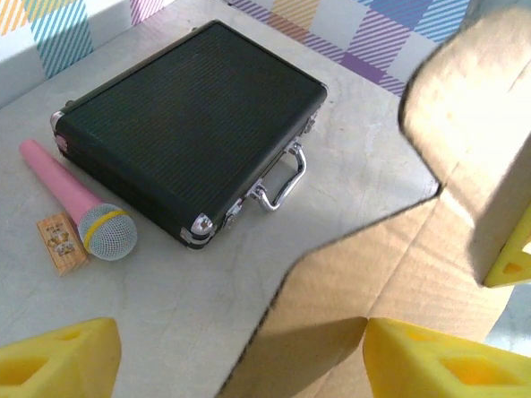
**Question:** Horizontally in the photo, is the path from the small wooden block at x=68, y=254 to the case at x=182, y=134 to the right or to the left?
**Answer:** right

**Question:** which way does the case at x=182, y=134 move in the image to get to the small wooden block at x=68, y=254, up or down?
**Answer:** down

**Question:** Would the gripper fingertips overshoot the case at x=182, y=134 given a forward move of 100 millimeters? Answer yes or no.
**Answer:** No.

